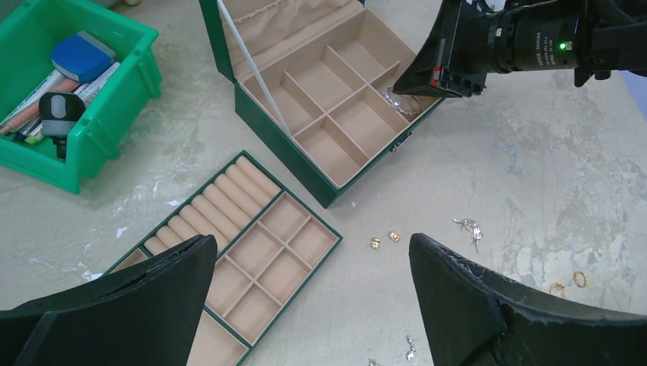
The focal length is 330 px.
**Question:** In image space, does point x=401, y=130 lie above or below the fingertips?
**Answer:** Above

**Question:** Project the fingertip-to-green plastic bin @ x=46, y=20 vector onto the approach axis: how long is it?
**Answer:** Around 273 mm

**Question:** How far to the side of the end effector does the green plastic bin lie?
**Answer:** 286 mm to the left

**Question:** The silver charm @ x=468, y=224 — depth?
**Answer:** Around 447 mm

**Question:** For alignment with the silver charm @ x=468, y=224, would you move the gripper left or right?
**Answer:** Right

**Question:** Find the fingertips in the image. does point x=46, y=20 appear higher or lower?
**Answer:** Higher

